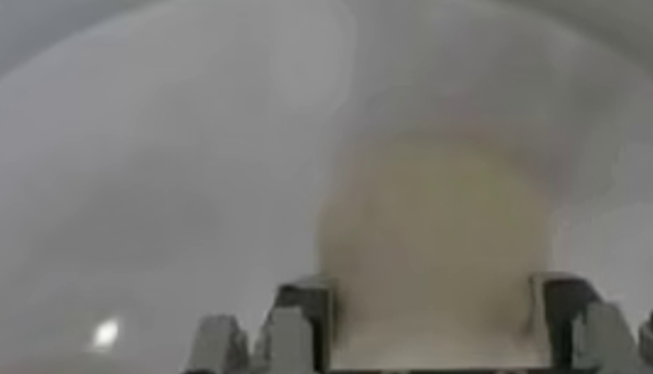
estimated depth of the spot at pixel (81, 179):
22.6 cm.
the spot at pixel (196, 187) → the spot at pixel (79, 28) length:
5.7 cm.
the spot at pixel (348, 86) to the spot at pixel (6, 240) dist:
10.0 cm.
the spot at pixel (350, 72) depth value:
22.5 cm.
distance from camera to the spot at pixel (79, 28):
23.5 cm.
